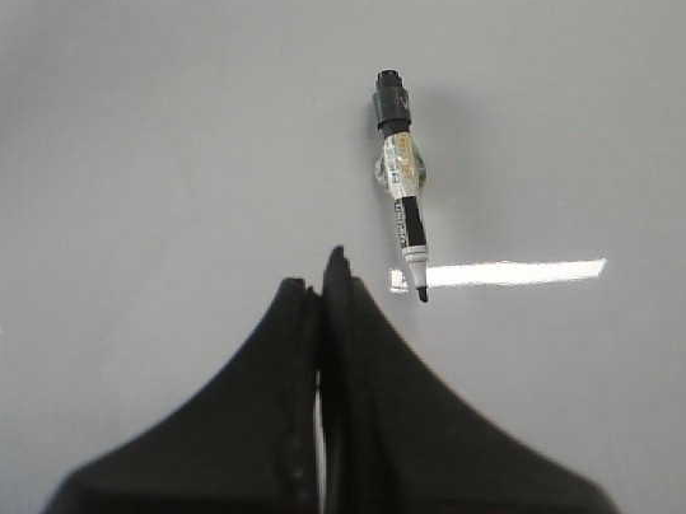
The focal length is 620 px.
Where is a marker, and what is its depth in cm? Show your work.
Pixel: (401, 169)
Edges: (378, 74), (427, 287)
Size in the image = √((427 − 378)² + (287 − 74)²) = 219 px
Real size ≈ 12.6 cm
Distance = focal length × real size ÷ size in the image = 620 × 12.6 ÷ 219 = 35.7 cm
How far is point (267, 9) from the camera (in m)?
0.410
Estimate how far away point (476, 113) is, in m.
0.383
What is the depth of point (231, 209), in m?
0.375
